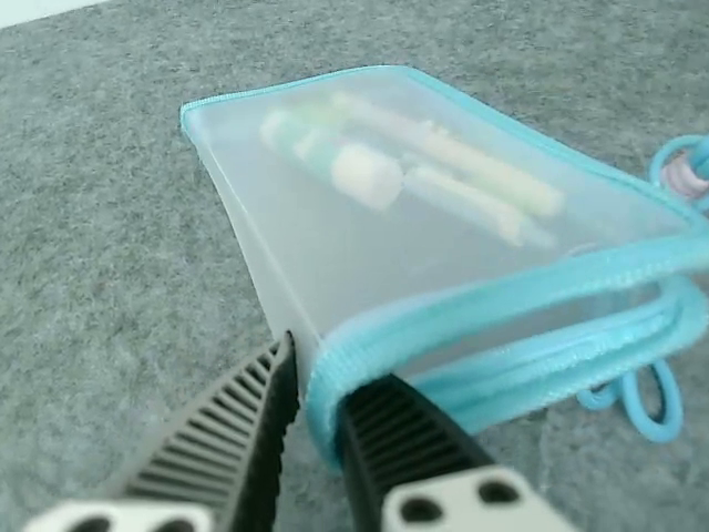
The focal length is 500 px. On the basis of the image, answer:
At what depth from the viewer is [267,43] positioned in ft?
0.942

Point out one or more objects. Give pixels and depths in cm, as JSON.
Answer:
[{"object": "pouch", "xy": [332, 266], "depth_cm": 17.7}]

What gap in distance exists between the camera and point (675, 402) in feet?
0.548

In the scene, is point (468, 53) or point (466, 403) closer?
point (466, 403)

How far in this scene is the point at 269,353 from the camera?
119mm

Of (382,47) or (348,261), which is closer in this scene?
(348,261)

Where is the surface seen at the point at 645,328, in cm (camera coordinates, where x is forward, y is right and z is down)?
(13.6, 7.9, 1.6)

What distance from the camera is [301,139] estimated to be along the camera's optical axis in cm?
22.2

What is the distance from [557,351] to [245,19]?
0.882 feet

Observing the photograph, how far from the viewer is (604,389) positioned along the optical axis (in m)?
0.170

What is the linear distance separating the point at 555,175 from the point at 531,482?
11.6 cm

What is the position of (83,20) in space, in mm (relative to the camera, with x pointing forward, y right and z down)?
(306, -165, -152)

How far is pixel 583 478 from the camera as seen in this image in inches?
6.30

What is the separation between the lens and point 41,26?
0.305m

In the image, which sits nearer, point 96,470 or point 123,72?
point 96,470

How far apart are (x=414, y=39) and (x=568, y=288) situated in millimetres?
210

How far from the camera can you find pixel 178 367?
18.8cm

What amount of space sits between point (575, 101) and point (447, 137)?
0.070m
